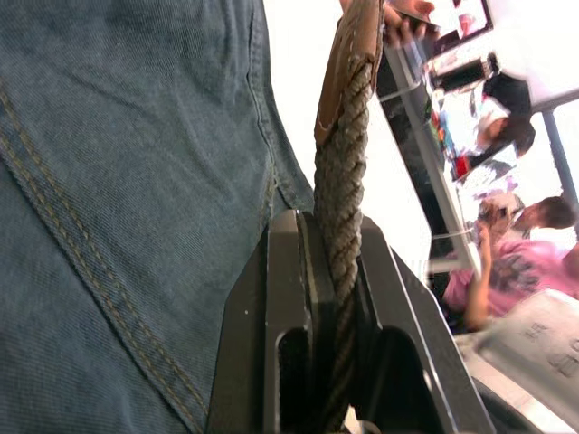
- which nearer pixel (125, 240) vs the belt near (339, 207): the belt near (339, 207)
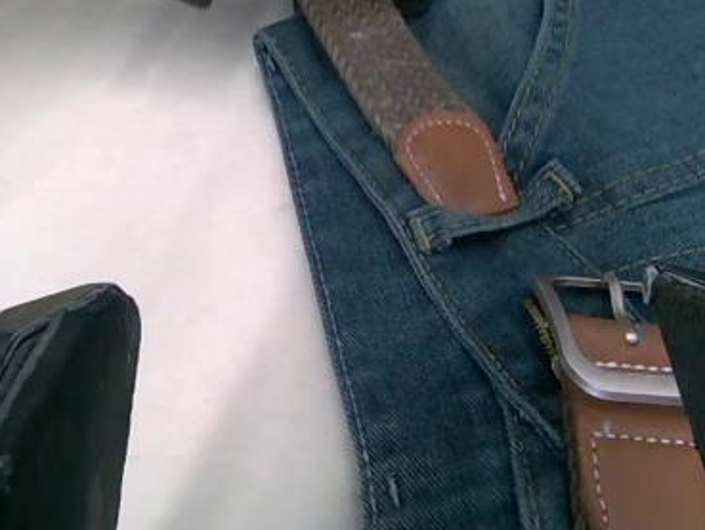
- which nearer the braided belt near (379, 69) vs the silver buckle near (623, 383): the silver buckle
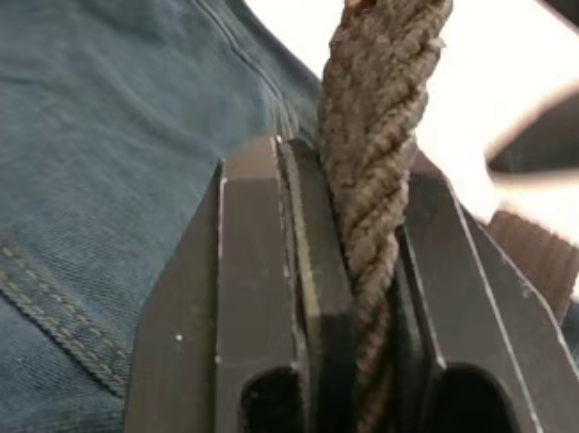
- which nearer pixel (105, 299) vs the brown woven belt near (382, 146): the brown woven belt near (382, 146)
